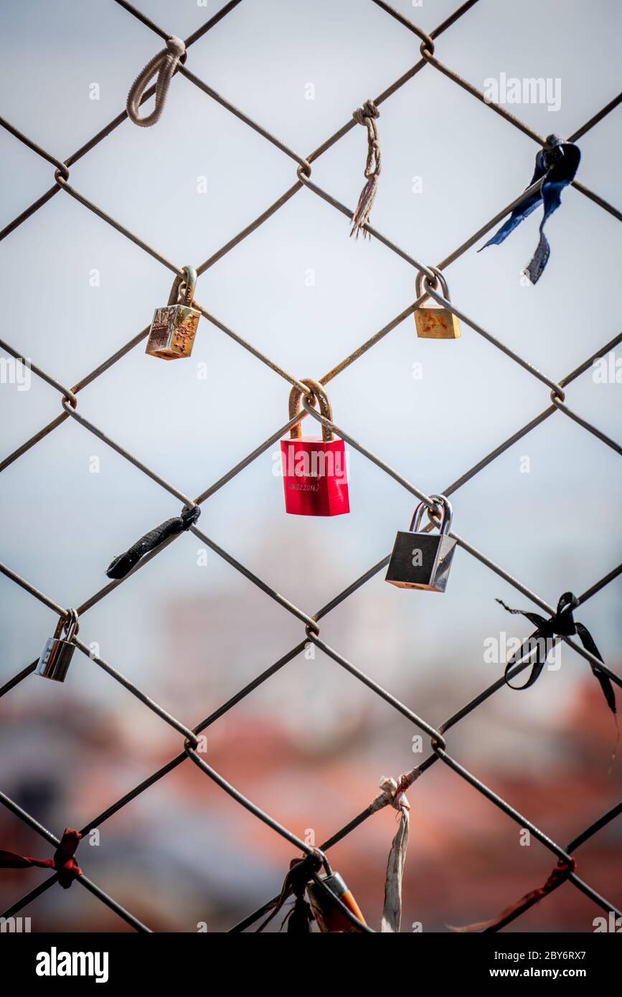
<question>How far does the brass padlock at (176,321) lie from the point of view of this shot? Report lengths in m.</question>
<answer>0.653m.</answer>
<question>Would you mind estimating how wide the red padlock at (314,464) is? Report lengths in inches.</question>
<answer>1.3in.</answer>
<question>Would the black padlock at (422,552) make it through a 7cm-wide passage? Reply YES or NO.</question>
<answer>YES.</answer>
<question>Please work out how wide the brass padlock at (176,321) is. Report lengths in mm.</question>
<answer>23mm.</answer>
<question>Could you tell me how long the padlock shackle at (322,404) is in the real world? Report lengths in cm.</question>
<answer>3.5cm.</answer>
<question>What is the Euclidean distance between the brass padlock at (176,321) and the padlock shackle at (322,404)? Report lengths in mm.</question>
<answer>88mm.</answer>
